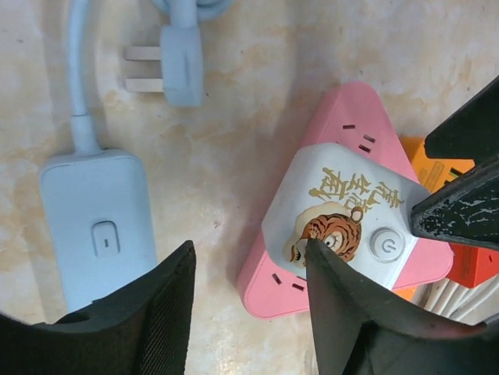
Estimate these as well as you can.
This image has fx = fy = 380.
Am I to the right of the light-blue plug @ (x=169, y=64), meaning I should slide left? yes
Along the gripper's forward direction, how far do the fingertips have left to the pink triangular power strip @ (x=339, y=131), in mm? Close to 86 mm.
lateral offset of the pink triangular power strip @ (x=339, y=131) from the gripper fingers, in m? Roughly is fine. From here, 0.05 m to the right.
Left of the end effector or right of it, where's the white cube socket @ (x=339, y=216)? I'm going with right.
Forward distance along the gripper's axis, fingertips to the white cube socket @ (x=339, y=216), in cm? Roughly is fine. Something like 1 cm.
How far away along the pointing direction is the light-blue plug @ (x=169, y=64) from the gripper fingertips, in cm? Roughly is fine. It's 7 cm.
